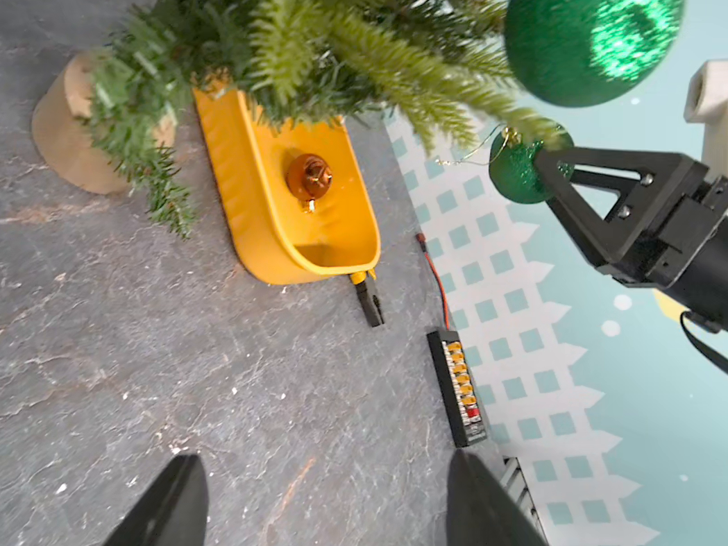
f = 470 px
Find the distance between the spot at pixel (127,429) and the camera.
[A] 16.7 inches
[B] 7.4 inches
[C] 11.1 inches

[C]

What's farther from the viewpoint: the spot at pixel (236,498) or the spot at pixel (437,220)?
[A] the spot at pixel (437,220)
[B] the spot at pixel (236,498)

[A]

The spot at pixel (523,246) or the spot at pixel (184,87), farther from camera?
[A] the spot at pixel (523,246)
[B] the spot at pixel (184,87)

[A]

